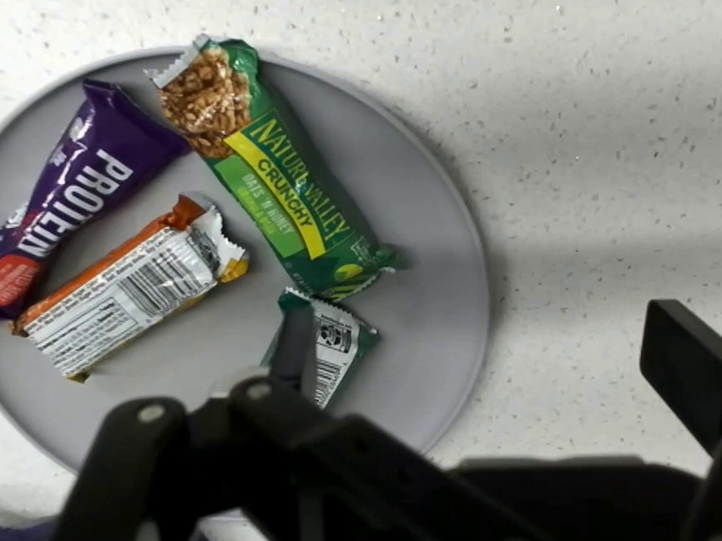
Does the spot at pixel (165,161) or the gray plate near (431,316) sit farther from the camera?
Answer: The gray plate near (431,316)
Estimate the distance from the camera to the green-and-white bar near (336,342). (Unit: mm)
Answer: 303 millimetres
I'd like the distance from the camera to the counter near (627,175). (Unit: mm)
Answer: 290 millimetres
